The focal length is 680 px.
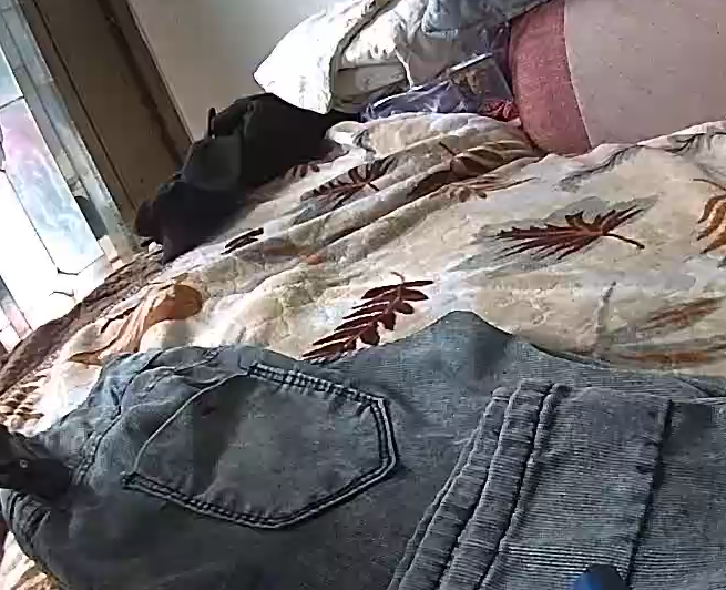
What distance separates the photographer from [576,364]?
310mm

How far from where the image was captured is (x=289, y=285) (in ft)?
1.84

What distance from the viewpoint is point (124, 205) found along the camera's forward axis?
1.36 m

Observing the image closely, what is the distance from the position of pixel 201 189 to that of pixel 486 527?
0.76m

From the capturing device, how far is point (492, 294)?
45.1cm

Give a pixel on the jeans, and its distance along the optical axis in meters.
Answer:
(517,502), 0.241 meters

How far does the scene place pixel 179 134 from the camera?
1.45 m

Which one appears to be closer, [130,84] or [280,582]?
[280,582]

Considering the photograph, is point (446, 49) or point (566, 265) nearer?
point (566, 265)

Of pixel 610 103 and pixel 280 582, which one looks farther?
pixel 610 103

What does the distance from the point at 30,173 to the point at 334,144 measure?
2.139 feet

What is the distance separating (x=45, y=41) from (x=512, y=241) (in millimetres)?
1143

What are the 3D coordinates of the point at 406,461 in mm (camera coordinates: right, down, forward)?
(19, 75, 300)

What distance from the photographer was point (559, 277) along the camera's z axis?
17.16 inches

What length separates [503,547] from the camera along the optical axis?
0.23 m

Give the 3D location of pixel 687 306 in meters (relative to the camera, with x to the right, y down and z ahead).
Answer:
(0.182, 0.002, 0.355)

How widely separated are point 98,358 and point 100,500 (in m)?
0.36

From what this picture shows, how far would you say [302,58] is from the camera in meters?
0.93
